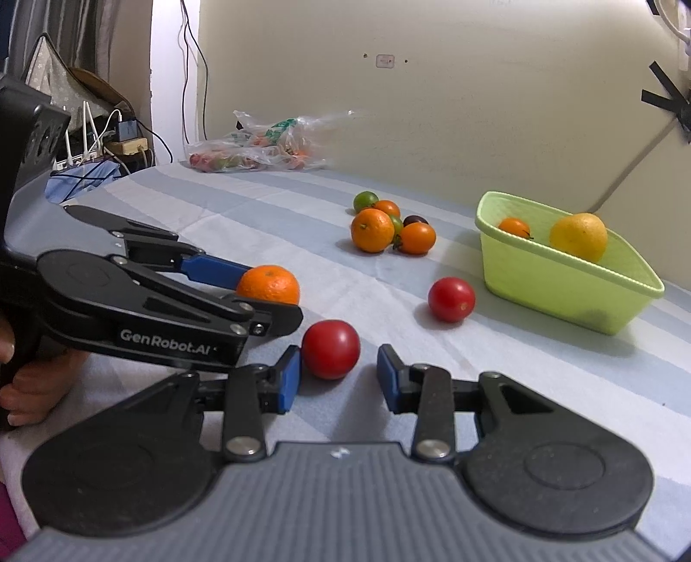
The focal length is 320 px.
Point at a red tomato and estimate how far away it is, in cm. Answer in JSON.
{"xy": [330, 349], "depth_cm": 12.9}
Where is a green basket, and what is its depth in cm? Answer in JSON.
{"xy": [561, 281], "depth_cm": 18.2}
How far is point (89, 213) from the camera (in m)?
0.148
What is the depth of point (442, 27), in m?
0.361
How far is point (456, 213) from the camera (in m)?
0.422
